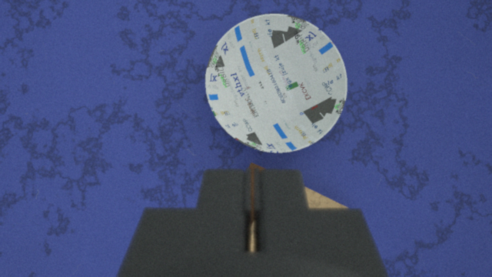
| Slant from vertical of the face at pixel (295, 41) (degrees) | 44 |
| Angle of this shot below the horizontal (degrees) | 82 |
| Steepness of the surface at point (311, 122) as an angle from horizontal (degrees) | 45 |
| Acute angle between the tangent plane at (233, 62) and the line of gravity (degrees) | 47 |
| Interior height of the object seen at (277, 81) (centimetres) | 3 |
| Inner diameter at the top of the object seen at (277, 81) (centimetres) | 10 |
